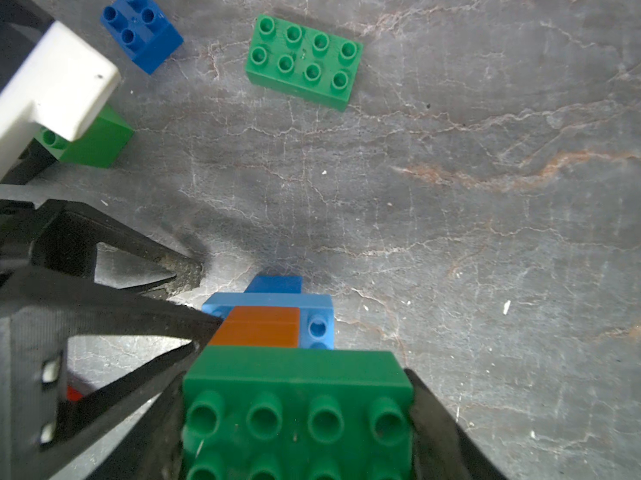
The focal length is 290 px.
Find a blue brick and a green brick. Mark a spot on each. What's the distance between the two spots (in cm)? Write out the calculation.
Blue brick: pixel (136, 23), depth ≈ 17.2 cm
Green brick: pixel (298, 62), depth ≈ 16.9 cm
Difference across the image ≈ 9.9 cm
Depth difference = 17.2 - 16.9 = 0.3 cm
Distance = sqrt(difference across the image^2 + depth difference^2) = sqrt(9.9^2 + 0.3^2) = 9.9 cm
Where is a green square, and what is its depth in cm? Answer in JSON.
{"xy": [93, 151], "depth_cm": 17.5}
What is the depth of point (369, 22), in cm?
18.5
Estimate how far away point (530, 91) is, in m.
0.182
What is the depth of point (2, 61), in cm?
9.1
